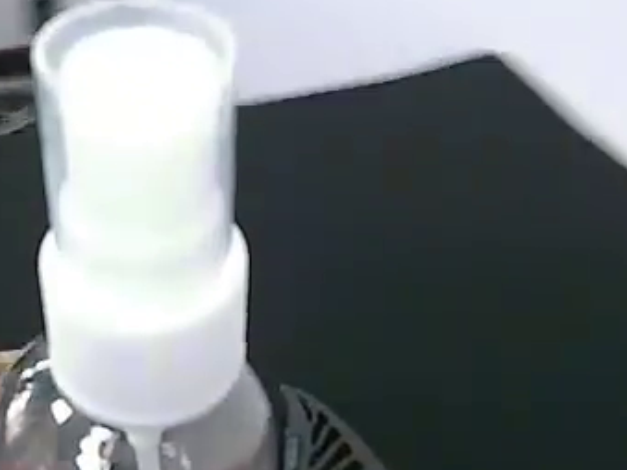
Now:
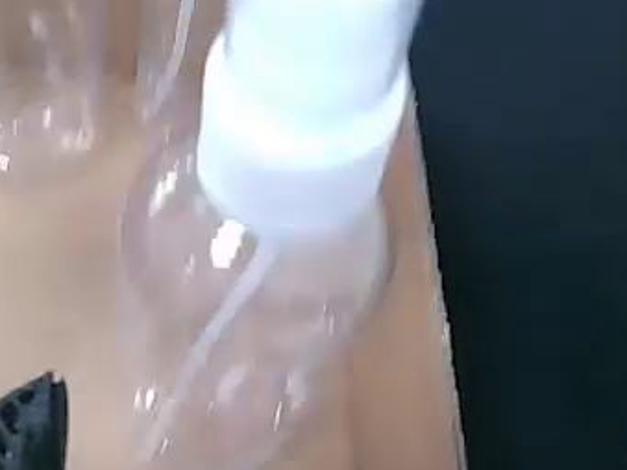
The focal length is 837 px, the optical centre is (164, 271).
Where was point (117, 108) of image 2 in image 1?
out of view
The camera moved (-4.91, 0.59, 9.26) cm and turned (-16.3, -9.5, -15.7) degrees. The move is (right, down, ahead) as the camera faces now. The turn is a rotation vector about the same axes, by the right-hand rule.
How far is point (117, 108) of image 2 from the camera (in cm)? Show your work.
In image 1: out of view, so can't triangulate
Estimated depth ≈ 22.8 cm
